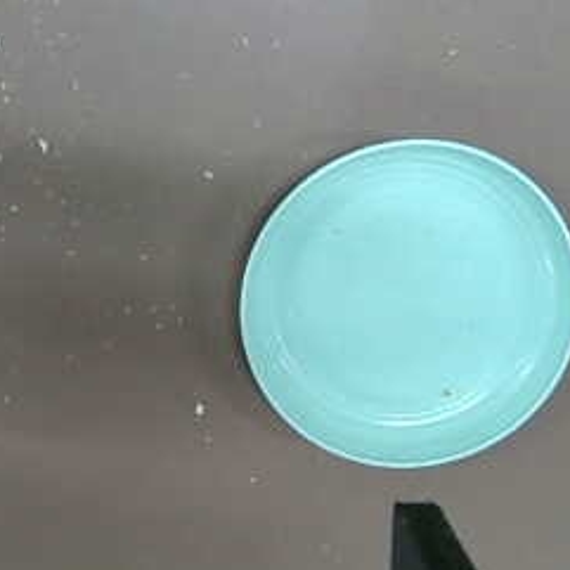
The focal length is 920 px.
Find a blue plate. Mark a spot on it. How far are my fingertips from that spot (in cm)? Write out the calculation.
Where the fingertips would meet: pixel (124, 522), depth ≈ 16.4 cm
Blue plate: pixel (415, 294), depth ≈ 54.8 cm
Ahead = object depth − fingertip depth = 54.8 − 16.4 = 38.4 cm
Right of the fingertips ≈ 14.9 cm
Down from the fingertips ≈ 0.9 cm
Total distance = √(ahead² + right² + down²) = √(38.4² + 14.9² + 0.9²) = 41.2 cm
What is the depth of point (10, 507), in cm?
57.9
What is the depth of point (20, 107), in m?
0.534
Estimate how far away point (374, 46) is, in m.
0.527
